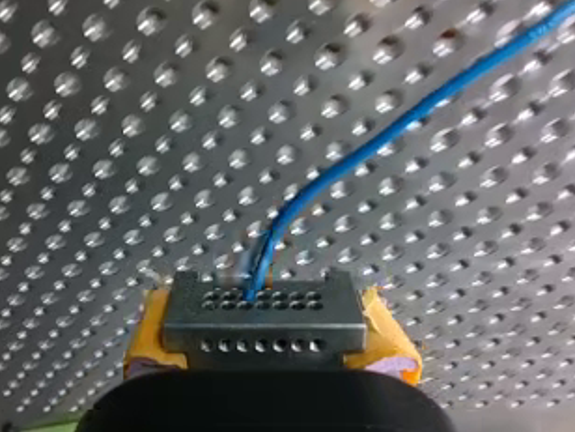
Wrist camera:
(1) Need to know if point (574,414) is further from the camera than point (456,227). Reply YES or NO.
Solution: YES
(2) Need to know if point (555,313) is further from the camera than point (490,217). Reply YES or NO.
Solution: YES
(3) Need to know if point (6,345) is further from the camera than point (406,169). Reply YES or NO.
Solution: YES
